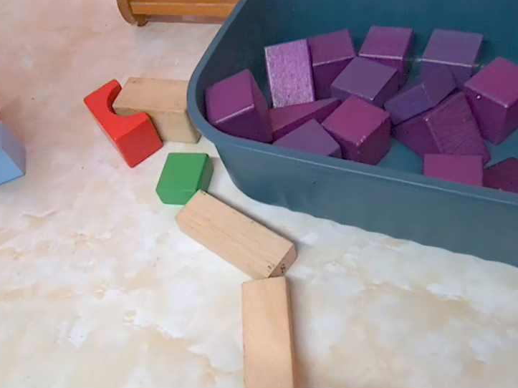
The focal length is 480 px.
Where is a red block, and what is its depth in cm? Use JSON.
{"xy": [130, 131], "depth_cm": 32.8}
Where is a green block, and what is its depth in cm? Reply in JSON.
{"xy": [183, 179], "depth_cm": 31.2}
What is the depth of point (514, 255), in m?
0.238
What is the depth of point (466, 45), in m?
0.294
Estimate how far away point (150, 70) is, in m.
0.407
